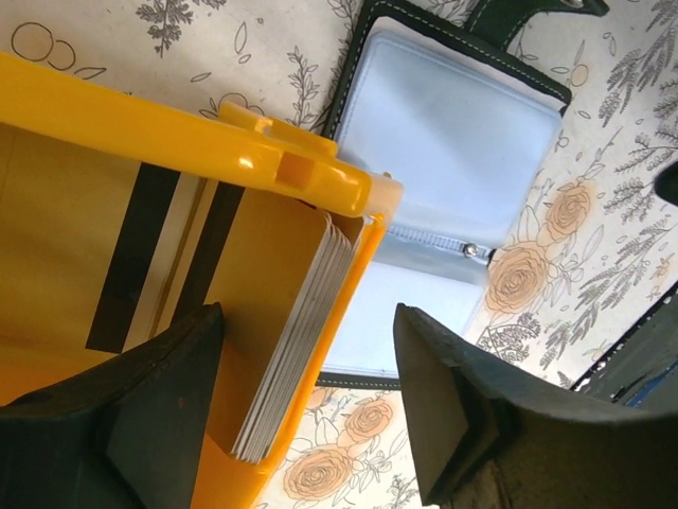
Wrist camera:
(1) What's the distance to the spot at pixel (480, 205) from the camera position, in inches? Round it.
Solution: 8 inches from the camera.
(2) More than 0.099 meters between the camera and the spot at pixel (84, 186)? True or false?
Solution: True
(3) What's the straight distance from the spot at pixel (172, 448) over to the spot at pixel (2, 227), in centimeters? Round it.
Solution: roughly 10 centimeters
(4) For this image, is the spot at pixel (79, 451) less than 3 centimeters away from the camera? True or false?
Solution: False
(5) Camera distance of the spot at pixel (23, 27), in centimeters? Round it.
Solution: Roughly 12 centimeters from the viewpoint.
